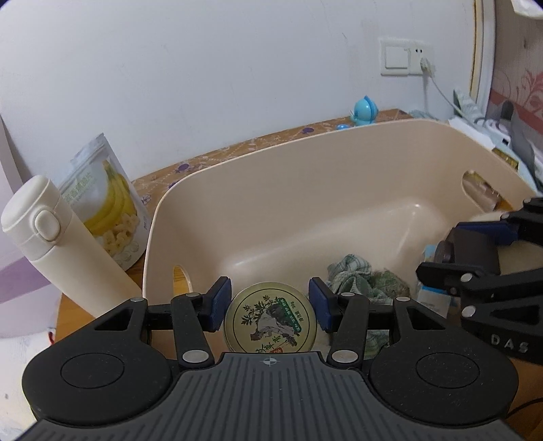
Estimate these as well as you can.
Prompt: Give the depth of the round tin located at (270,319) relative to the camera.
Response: 0.122 meters

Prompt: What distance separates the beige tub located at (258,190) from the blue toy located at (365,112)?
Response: 0.302 meters

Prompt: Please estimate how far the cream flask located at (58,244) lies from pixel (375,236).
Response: 0.308 meters

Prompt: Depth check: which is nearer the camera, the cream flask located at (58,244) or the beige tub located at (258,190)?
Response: The cream flask

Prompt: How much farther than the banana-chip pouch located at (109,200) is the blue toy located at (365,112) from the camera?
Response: 0.141 meters

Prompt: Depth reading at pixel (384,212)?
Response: 0.283 meters

